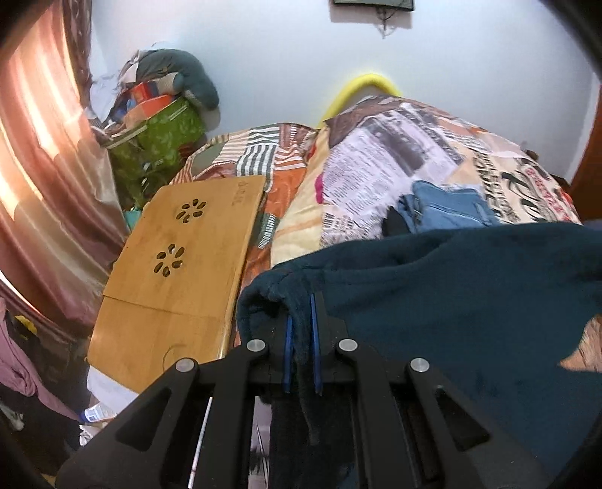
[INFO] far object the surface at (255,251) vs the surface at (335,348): surface at (255,251)
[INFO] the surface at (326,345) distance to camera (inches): 3.1
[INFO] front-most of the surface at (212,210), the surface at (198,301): surface at (198,301)
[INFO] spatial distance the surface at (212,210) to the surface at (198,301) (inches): 8.5
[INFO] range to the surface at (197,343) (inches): 12.0
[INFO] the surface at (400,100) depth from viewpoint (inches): 19.3
